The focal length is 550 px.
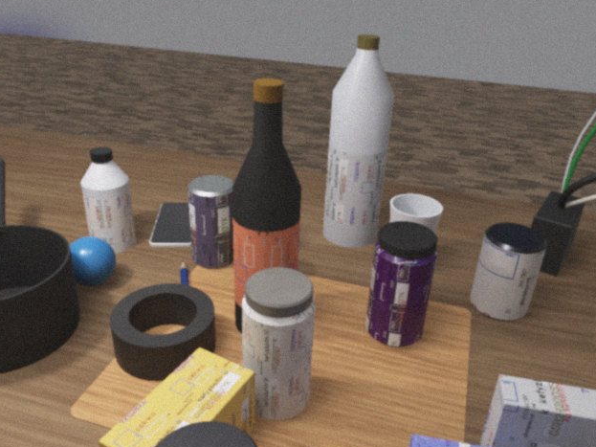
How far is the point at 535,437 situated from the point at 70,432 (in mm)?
432

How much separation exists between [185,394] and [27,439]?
0.174m

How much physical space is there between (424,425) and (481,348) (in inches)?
6.00

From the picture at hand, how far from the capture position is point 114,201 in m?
0.783

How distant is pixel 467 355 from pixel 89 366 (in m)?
0.435

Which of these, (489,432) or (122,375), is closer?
(489,432)

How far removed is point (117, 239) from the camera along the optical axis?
81.1cm

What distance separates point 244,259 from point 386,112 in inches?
12.24

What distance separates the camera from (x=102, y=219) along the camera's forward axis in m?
0.790

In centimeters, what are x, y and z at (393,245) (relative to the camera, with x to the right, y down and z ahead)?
(10.4, 2.4, 59.8)

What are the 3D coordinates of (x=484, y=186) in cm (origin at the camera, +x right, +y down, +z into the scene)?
(92.6, -18.5, 272.7)

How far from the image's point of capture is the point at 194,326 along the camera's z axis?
603 mm

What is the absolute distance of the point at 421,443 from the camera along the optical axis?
49.2 centimetres

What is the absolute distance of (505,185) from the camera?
2748 mm

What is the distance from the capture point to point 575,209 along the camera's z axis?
2.688ft

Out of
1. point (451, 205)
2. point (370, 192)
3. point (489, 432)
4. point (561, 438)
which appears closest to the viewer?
point (561, 438)

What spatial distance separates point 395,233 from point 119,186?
40.3 centimetres

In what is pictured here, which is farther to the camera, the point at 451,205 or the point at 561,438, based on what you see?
the point at 451,205

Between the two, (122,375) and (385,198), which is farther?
(385,198)

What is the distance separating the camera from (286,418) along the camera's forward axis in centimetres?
54.9

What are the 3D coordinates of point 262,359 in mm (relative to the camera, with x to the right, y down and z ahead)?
(-33, 127, 513)

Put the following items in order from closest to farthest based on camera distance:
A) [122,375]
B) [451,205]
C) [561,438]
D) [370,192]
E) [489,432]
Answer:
1. [561,438]
2. [489,432]
3. [122,375]
4. [370,192]
5. [451,205]

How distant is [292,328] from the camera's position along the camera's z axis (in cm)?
49.6
